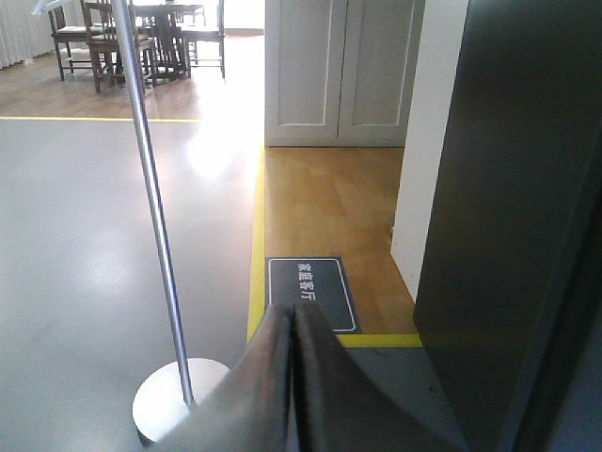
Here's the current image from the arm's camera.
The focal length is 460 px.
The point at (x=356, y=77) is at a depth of 9.4 feet.
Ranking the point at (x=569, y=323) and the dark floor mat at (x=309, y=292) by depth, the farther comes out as the dark floor mat at (x=309, y=292).
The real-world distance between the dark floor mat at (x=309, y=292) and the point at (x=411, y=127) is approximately 2.3 feet.
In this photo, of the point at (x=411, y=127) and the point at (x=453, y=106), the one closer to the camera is the point at (x=453, y=106).
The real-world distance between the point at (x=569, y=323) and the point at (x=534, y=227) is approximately 1.7 feet.
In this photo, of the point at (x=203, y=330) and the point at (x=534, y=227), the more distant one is the point at (x=203, y=330).
